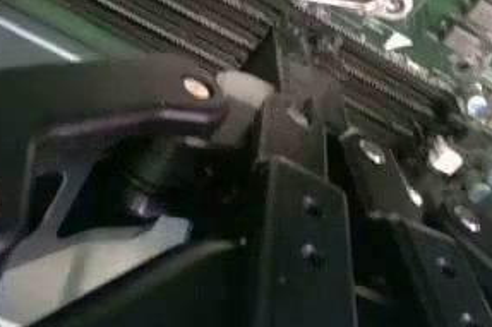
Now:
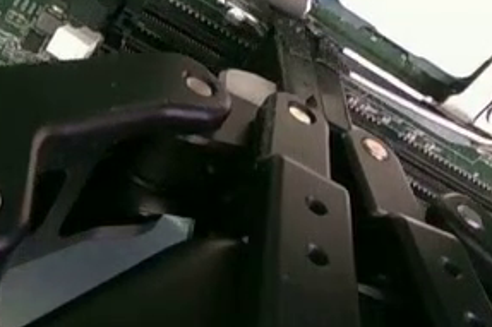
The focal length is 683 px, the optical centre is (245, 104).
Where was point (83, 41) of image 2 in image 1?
out of view
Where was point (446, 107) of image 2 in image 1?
out of view
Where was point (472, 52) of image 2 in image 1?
out of view
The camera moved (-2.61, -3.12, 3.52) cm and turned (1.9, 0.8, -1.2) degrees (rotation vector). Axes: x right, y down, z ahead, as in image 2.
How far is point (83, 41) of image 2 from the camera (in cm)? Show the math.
Same point in image 1: out of view, so can't triangulate
Depth by eye ≈ 13.9 cm
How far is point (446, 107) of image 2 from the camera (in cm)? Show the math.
Same point in image 1: out of view, so can't triangulate
Depth by eye ≈ 15.8 cm
